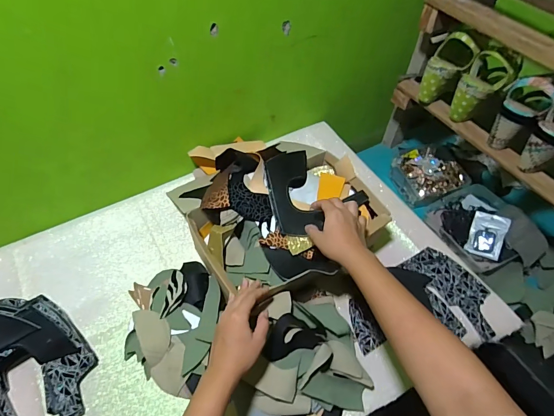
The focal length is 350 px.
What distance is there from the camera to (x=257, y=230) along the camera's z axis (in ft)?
2.119

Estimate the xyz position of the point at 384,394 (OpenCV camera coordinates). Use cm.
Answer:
(17.1, 29.9, 54.8)

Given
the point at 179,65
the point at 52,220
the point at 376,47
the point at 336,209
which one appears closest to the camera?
the point at 336,209

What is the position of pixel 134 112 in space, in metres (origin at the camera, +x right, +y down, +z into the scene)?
(-0.269, -0.178, 0.646)

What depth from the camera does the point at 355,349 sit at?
1.961 ft

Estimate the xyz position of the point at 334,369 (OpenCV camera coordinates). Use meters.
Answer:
(0.091, 0.258, 0.544)

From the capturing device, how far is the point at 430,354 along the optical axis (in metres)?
0.352

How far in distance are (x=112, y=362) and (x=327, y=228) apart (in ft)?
1.381

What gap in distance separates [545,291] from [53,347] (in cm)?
99.5

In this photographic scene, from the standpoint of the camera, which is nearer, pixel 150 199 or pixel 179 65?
pixel 179 65

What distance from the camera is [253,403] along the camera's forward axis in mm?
512

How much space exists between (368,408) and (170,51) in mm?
671

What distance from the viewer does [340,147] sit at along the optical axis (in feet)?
2.849

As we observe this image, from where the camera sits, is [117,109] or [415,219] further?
[415,219]

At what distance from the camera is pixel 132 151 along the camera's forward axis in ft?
2.326

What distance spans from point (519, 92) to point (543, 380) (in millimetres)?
585

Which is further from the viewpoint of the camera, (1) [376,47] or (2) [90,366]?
(1) [376,47]

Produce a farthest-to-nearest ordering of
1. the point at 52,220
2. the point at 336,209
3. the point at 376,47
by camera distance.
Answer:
the point at 376,47, the point at 52,220, the point at 336,209

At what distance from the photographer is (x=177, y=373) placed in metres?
0.542

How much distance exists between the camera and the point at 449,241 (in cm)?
81.5

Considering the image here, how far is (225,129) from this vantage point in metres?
0.789

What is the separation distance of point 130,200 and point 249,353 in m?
0.489

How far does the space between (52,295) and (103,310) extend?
0.110 metres
